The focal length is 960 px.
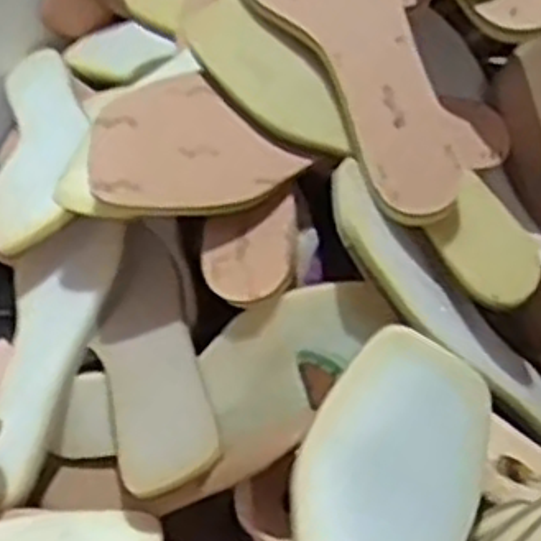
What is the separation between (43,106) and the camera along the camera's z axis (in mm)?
703

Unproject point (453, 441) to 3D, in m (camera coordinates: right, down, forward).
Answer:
(0.083, 0.078, 0.432)

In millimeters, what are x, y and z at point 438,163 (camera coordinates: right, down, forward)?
(92, -58, 526)

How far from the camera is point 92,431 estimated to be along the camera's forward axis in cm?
59.1

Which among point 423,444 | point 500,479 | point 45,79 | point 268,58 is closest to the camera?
point 423,444

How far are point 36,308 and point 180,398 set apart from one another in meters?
0.131

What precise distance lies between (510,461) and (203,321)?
0.631 feet

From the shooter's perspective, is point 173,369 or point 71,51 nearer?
point 173,369

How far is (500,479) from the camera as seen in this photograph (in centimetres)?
50.6

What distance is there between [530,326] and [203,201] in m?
0.222

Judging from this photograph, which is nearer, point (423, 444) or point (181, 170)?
point (423, 444)

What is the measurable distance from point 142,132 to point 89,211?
0.055m

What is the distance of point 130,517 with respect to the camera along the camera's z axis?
52.6 cm

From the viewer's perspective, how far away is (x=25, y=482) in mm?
562

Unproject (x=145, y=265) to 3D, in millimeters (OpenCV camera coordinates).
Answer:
(-81, -3, 625)

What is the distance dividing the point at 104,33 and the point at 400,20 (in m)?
0.306

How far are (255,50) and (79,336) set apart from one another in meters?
0.198

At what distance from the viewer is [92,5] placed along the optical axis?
31.11 inches

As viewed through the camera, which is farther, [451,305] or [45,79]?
[45,79]

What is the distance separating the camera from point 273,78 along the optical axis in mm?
555

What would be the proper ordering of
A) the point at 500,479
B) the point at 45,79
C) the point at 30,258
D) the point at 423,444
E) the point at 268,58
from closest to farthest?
the point at 423,444 → the point at 500,479 → the point at 268,58 → the point at 30,258 → the point at 45,79

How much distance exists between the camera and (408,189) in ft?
1.704

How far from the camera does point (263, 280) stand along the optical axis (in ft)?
1.741
